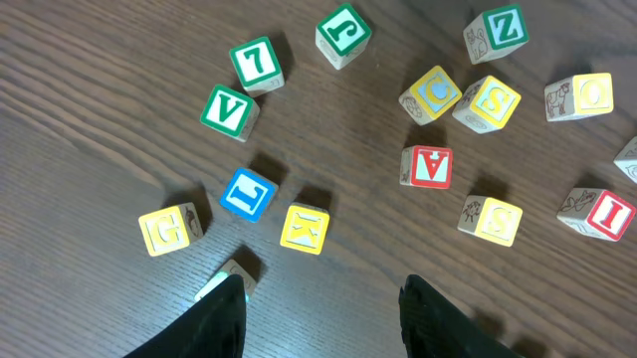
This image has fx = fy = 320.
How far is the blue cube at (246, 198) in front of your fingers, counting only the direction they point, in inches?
About 5.1 in
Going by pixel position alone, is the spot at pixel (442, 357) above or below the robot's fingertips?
Below
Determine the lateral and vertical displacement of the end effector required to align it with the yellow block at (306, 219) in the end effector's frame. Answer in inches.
Left by 0.4 in, down by 2.2 in
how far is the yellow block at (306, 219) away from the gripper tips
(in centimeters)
About 13.6 cm
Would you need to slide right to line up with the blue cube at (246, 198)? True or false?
False
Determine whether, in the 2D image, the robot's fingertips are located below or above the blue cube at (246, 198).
Below
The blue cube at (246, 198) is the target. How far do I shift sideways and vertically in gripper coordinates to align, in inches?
Left by 2.1 in, down by 1.6 in
